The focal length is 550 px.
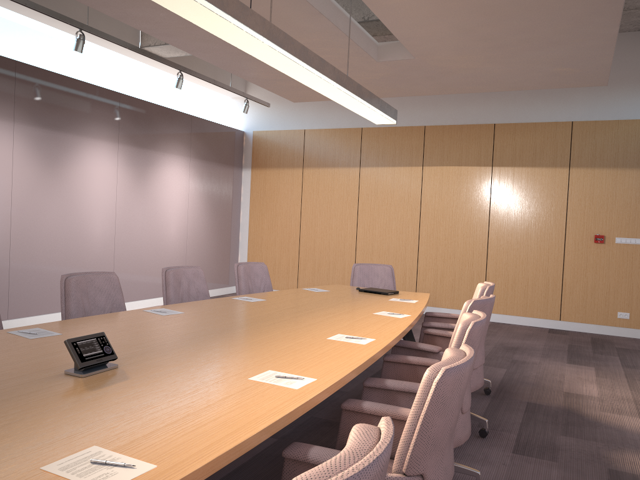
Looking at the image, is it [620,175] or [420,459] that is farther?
[620,175]

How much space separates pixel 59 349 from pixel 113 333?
404 millimetres

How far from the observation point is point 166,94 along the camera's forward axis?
8.91 metres

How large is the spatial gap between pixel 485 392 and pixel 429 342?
0.91 metres

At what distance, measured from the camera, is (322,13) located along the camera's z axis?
4.53m

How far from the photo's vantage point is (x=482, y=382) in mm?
3783

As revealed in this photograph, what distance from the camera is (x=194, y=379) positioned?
2201 mm

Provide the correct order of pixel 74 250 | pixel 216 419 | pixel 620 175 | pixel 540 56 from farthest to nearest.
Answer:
pixel 620 175
pixel 74 250
pixel 540 56
pixel 216 419

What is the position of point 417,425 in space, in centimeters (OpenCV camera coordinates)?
(31, 60, 178)

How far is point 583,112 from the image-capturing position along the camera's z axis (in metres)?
7.99

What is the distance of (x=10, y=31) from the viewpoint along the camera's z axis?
254 inches

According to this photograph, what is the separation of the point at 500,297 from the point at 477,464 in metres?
5.50

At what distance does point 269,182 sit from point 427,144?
2.98 metres

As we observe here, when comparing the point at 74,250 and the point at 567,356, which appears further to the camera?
the point at 74,250

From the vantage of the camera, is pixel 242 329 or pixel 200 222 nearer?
pixel 242 329

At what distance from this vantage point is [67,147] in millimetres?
6858

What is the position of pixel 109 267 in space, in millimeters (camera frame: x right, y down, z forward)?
(-2882, 373, 7596)

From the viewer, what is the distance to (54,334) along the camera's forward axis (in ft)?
9.38

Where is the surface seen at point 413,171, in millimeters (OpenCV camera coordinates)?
(1524, -1116, 9039)

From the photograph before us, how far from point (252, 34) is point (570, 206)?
6467 millimetres

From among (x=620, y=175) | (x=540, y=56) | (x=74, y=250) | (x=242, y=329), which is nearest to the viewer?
(x=242, y=329)

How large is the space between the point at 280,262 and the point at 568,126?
520 cm

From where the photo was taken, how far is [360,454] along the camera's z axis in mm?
1096
